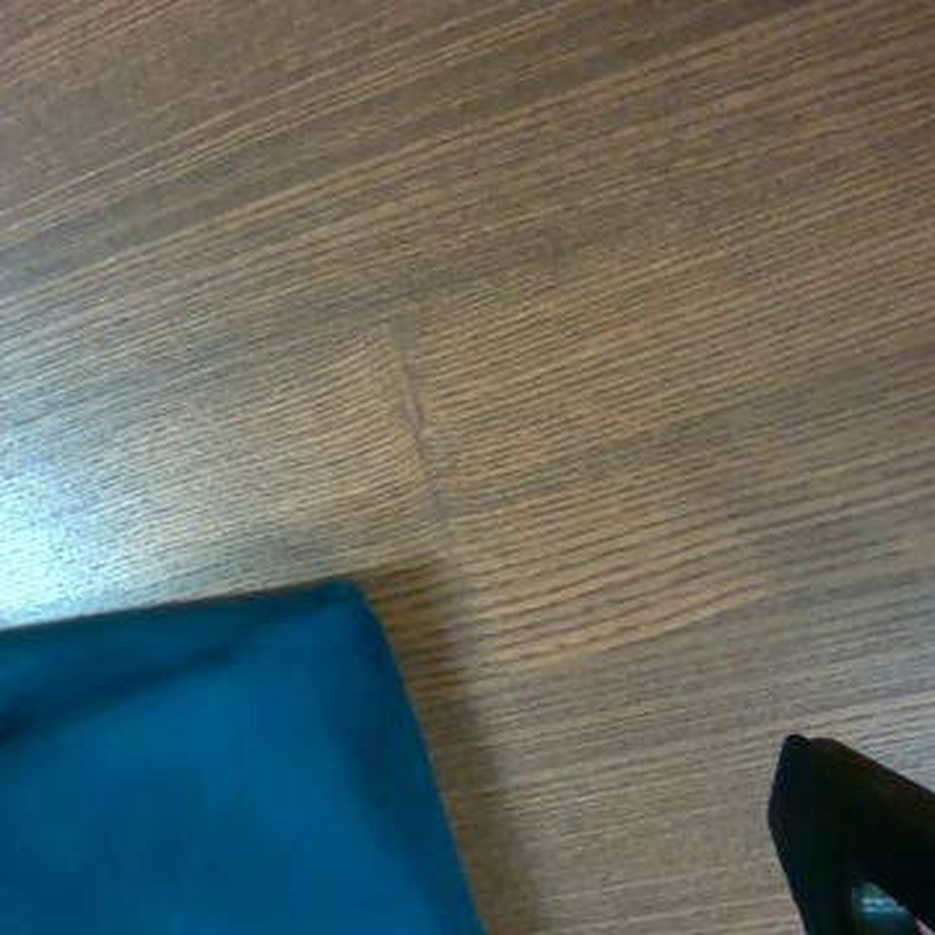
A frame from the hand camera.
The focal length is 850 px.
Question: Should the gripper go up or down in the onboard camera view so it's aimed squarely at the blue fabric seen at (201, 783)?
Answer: Down

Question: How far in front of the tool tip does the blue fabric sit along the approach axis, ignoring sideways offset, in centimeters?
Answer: 10.7cm

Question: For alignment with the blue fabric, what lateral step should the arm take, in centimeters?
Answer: Left by 5.3cm

